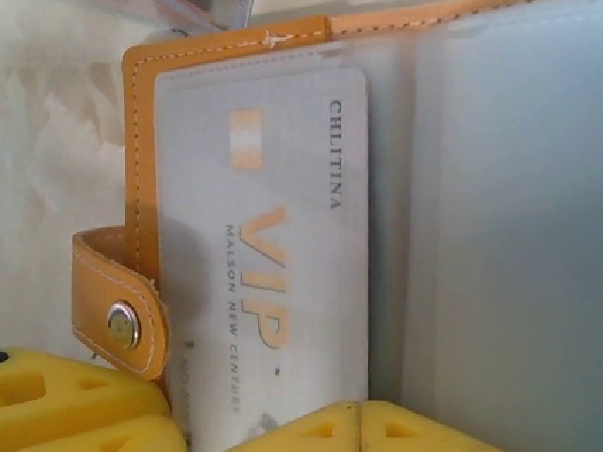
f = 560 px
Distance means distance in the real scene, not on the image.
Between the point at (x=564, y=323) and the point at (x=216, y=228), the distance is 7 cm.
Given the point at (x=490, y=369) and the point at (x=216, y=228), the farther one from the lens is the point at (x=216, y=228).
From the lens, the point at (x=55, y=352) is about 17 cm away.
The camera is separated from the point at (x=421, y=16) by 9 cm.
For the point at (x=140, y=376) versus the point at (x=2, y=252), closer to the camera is the point at (x=140, y=376).
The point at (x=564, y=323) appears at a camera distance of 7 cm.
